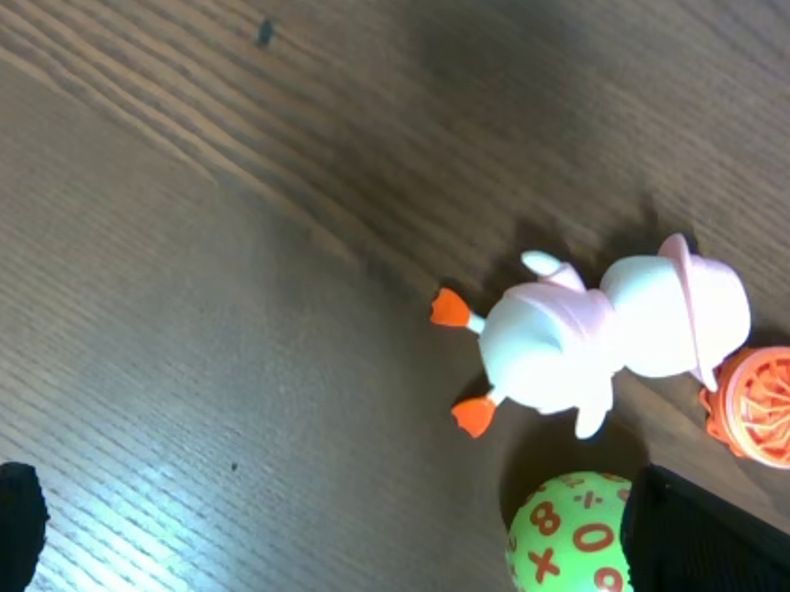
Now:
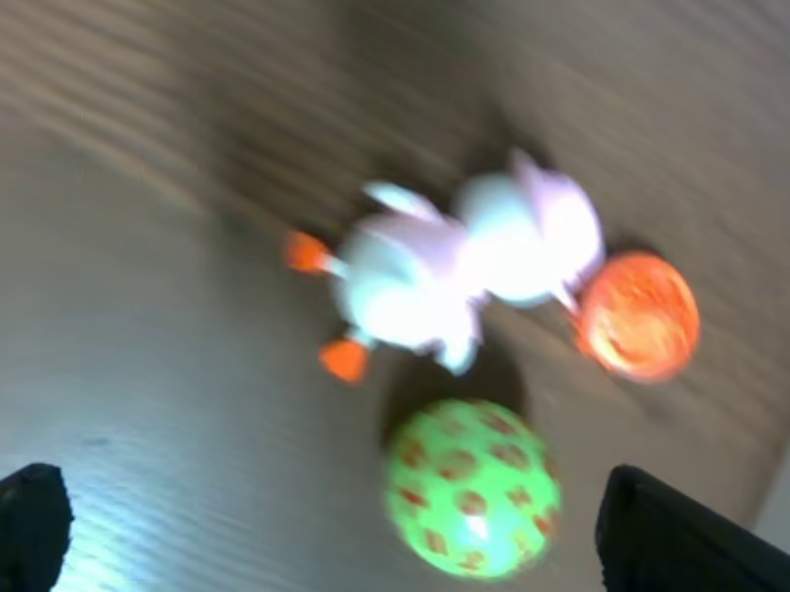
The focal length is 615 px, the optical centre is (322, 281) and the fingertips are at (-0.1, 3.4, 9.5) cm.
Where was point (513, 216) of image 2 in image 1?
[666, 298]
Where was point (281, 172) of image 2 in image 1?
[429, 227]
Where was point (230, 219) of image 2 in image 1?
[376, 268]
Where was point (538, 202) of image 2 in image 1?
[693, 288]
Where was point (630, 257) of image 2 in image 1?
[777, 348]
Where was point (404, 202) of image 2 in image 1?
[557, 273]
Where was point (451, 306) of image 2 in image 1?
[594, 379]
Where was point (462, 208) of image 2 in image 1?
[612, 283]
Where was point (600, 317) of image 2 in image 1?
[738, 404]
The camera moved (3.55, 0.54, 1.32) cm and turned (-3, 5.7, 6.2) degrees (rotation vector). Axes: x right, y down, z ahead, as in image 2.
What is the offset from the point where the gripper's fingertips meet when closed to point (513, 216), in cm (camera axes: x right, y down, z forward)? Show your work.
In image 1: (666, 298)
Lens distortion: small
Corrected for the turn = (666, 298) rotated by (3, -5.7, -6.2) degrees = (588, 233)
Parallax in x = 588 − 513 = 75 px
Pixels from centre = 588 − 322 = 266 px
Depth = (focal length × move right − pixels from centre × move ahead) ÷ parallax = (615 × 3.55 − 266 × 1.32) ÷ 75 = (2183.25 − 351.12) ÷ 75 = 1832.13 ÷ 75 = 24.4 cm
Right of the camera = (x − centre x) × depth ÷ focal length = (513 − 322) × 24.4 ÷ 615 = 7.6 cm
Down from the camera = (y − centre y) × depth ÷ focal length = (216 − 281) × 24.4 ÷ 615 = -2.6 cm
Offset = (right, down, depth) − fingertips = (7.6, -2.6, 24.4) − (-0.1, 3.4, 9.5) = (7.7, -6.0, 14.9) cm
Between the fingers? no
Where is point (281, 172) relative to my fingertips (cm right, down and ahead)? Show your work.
In image 1: (429, 227)
Lens distortion: small
Corrected for the turn = (429, 227) rotated by (3, -5.7, -6.2) degrees = (359, 187)
Parallax in x = 359 − 281 = 78 px
Pixels from centre = 359 − 322 = 37 px
Depth = (focal length × move right − pixels from centre × move ahead) ÷ parallax = (615 × 3.55 − 37 × 1.32) ÷ 78 = (2183.25 − 48.84) ÷ 78 = 2134.41 ÷ 78 = 27.4 cm
Right of the camera = (x − centre x) × depth ÷ focal length = (281 − 322) × 27.4 ÷ 615 = -1.8 cm
Down from the camera = (y − centre y) × depth ÷ focal length = (172 − 281) × 27.4 ÷ 615 = -4.9 cm
Offset = (right, down, depth) − fingertips = (-1.8, -4.9, 27.4) − (-0.1, 3.4, 9.5) = (-1.7, -8.3, 17.9) cm
Between the fingers? no
